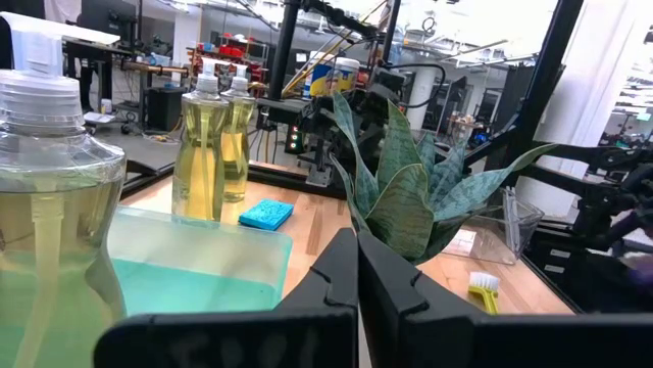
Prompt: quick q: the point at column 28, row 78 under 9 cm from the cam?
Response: Nope.

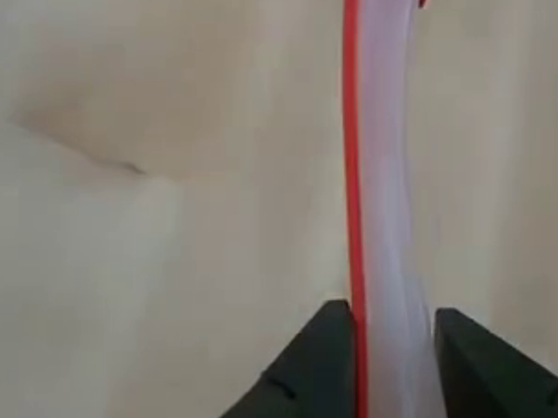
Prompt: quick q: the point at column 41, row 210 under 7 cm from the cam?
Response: Nope.

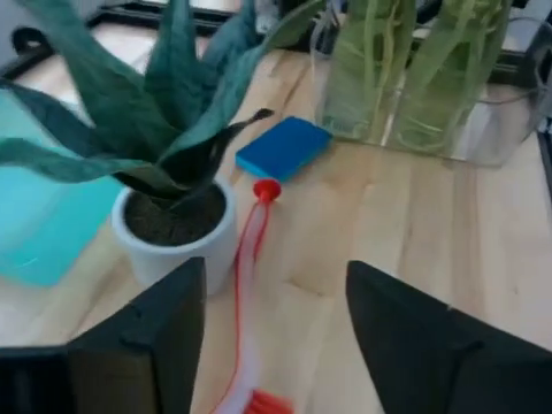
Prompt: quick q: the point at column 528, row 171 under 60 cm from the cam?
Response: Yep.

